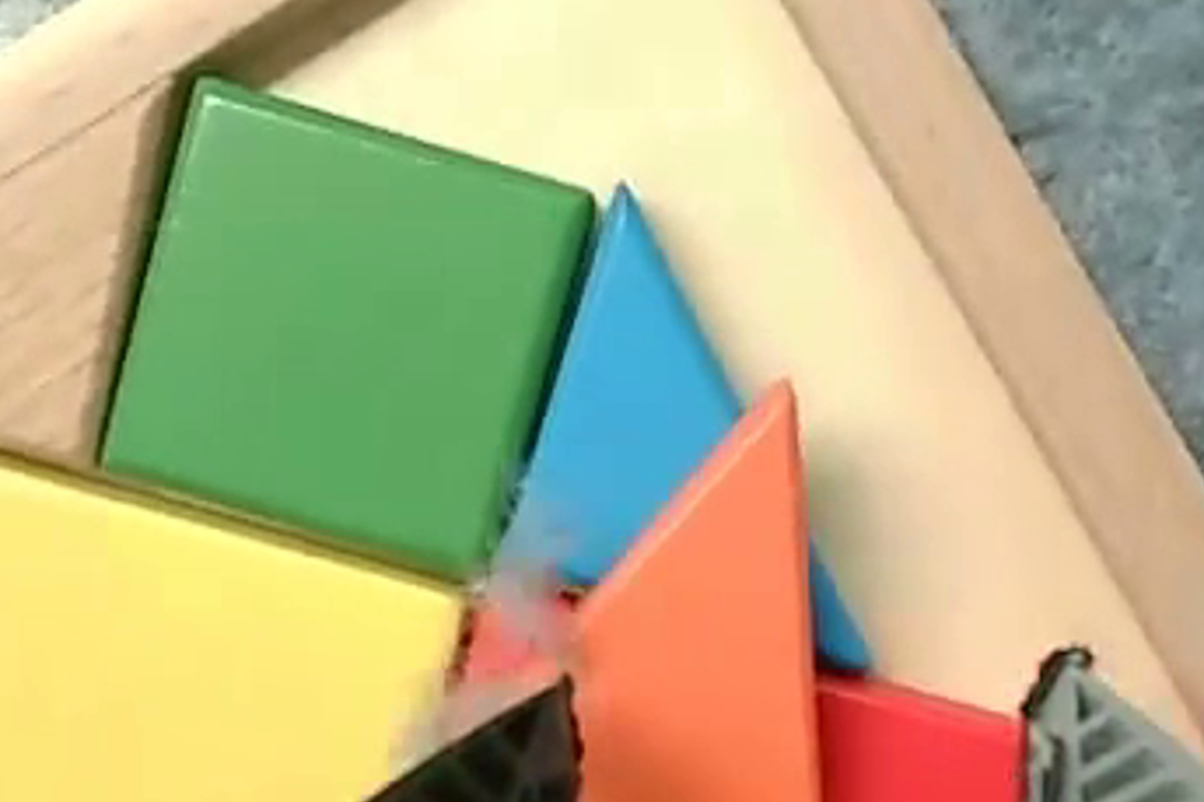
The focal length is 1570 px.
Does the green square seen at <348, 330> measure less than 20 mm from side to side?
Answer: No
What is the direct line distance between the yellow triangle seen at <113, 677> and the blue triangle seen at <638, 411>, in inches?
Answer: Roughly 2.1 in.
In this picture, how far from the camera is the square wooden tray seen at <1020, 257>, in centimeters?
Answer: The camera is 13.7 cm from the square wooden tray seen at <1020, 257>.
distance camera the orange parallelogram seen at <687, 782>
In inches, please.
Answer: 5.2 in, roughly.
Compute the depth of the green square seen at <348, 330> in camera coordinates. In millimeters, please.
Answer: Roughly 137 mm.
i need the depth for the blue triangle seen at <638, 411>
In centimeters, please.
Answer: Estimated at 13.8 cm.
